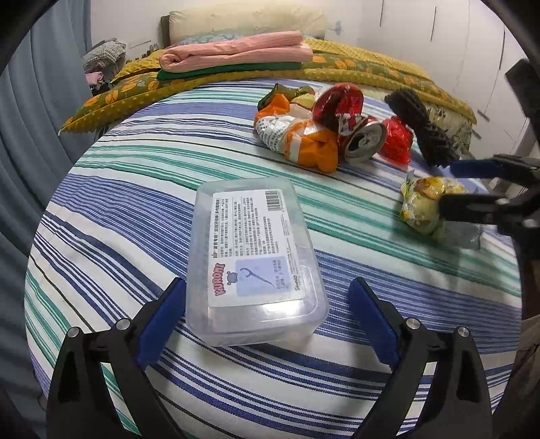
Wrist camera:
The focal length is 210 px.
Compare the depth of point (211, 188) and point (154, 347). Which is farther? point (211, 188)
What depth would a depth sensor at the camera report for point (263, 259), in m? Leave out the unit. 0.09
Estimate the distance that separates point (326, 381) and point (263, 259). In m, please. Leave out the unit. 0.07
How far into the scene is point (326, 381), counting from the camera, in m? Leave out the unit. 0.08
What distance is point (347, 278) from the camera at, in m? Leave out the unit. 0.12
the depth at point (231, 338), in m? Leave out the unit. 0.07
